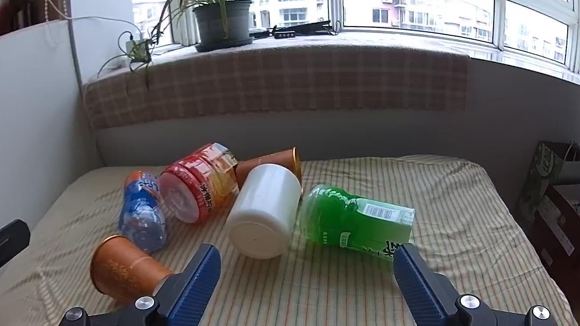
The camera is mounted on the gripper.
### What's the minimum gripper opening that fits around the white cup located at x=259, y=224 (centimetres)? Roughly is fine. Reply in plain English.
Looks like 7 centimeters.

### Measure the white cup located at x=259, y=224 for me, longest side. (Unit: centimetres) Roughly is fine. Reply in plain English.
Roughly 11 centimeters at its longest.

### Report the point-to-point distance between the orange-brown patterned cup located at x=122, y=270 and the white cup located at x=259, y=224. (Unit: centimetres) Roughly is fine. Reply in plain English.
Around 15 centimeters, point to point.

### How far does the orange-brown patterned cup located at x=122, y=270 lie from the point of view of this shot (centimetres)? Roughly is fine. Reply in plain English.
20 centimeters.

